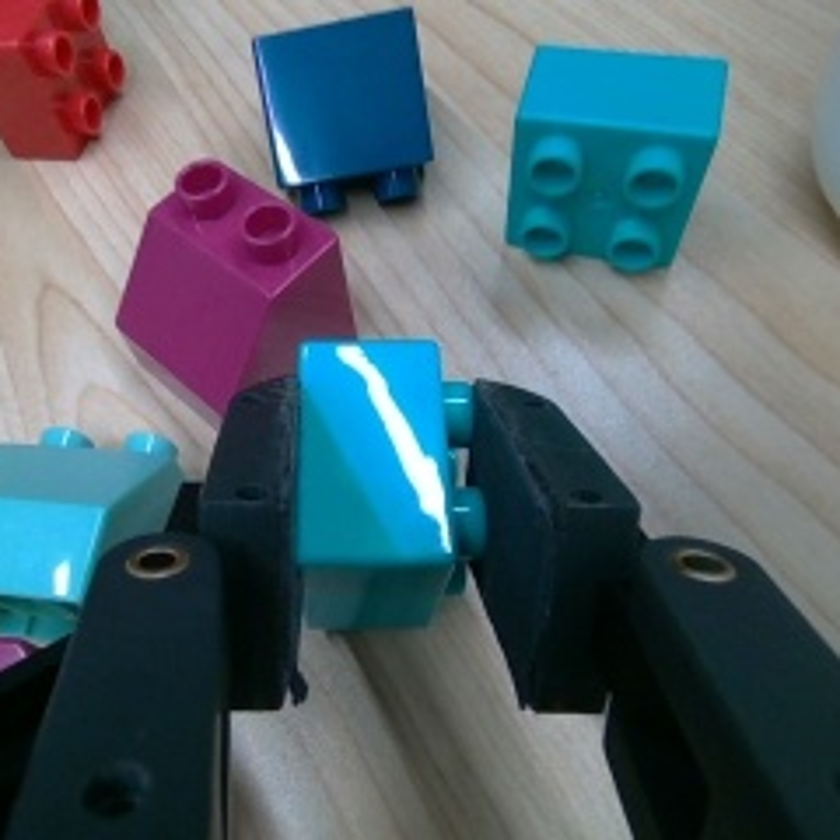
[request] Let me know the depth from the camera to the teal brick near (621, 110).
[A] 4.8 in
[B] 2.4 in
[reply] [A]
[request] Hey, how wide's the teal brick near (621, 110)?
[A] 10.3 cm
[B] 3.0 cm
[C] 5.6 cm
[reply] [B]
